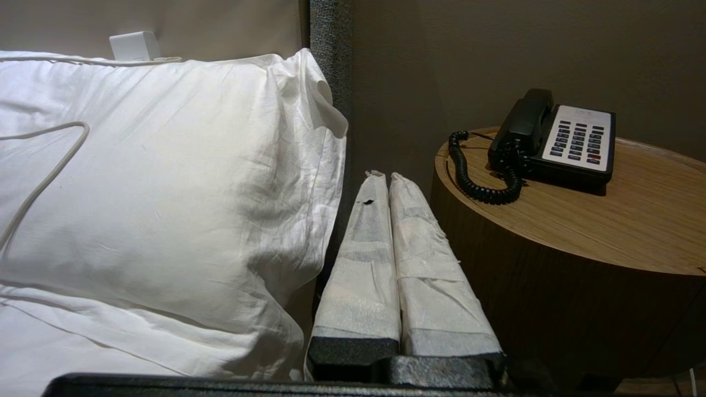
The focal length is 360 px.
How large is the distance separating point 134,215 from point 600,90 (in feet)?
2.735

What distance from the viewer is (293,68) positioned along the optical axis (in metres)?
0.485

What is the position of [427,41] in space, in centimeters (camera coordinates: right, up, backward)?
(13.7, 31.0, -69.1)

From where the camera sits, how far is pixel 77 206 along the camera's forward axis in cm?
31.5

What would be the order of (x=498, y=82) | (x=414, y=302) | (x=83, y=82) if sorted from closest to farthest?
(x=414, y=302), (x=83, y=82), (x=498, y=82)

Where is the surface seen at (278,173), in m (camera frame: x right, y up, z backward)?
(-0.089, 0.033, -0.414)

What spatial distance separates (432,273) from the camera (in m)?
0.085

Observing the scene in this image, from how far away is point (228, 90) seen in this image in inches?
17.42

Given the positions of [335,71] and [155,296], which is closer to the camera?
[155,296]

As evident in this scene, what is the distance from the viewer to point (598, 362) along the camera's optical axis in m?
0.409

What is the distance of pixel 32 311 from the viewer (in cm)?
29.8

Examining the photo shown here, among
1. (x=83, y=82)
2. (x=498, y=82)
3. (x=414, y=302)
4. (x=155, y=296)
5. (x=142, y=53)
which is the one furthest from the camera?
(x=498, y=82)

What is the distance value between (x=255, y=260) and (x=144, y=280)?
0.091 m

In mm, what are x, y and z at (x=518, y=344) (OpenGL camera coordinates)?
(201, -175, -443)

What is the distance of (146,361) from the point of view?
0.271 meters

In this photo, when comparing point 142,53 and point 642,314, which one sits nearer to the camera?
point 642,314

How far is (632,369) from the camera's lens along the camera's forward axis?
1.333 ft

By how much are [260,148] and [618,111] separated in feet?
2.443

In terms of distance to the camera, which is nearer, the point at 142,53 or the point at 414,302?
the point at 414,302

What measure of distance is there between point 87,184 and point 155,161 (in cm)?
6.0

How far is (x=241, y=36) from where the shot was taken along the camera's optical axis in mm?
529

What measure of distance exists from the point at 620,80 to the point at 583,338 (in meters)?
0.570

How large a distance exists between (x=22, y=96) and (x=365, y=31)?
528 mm
